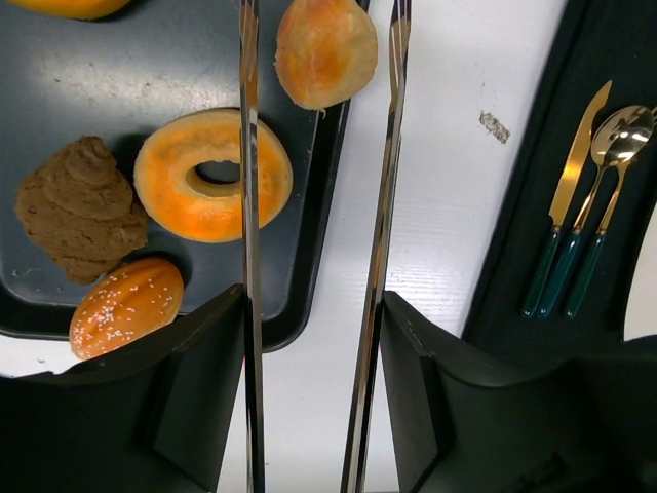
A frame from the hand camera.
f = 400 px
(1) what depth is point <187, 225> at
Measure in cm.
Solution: Approximately 25.3 centimeters
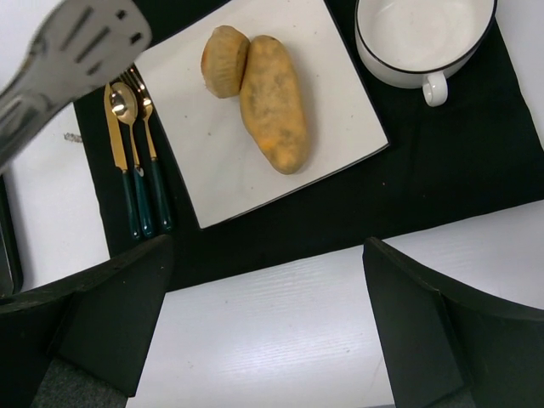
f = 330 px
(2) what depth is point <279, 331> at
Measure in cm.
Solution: Approximately 36.1 centimeters
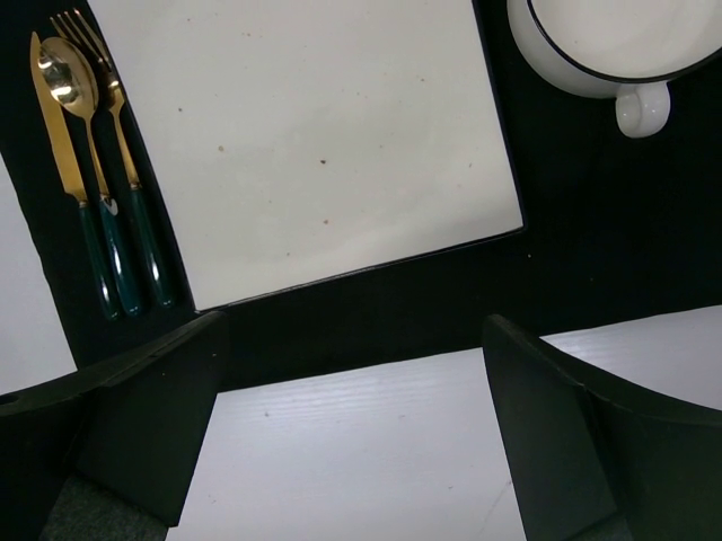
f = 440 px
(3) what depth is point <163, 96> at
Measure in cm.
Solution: Approximately 27.1 centimeters
